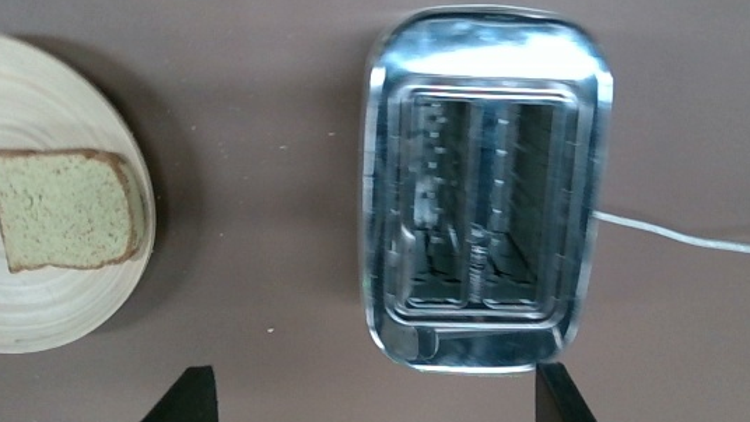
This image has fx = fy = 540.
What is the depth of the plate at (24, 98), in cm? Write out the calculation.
Real size ≈ 27.3 cm
Edges: (58, 60), (58, 345)
Size in the image = 345 − 60 = 285 px
Depth = focal length × real size / size in the image = 540 × 27.3 / 285 = 51.7 cm
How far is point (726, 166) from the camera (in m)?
0.535
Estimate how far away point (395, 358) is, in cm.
38.0
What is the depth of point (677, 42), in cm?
50.6
